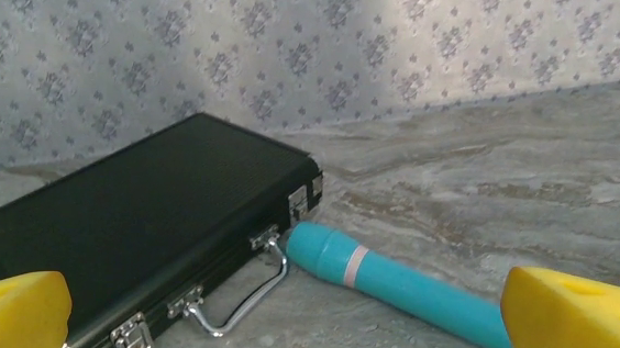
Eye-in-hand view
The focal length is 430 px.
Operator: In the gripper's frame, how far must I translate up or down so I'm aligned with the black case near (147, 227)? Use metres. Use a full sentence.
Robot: The up/down offset of the black case near (147, 227) from the tool axis, in the gripper's own frame, is 0.166 metres down.
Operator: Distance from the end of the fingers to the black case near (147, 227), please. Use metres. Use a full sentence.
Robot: The gap between the jaw tips and the black case near (147, 227) is about 0.310 metres.
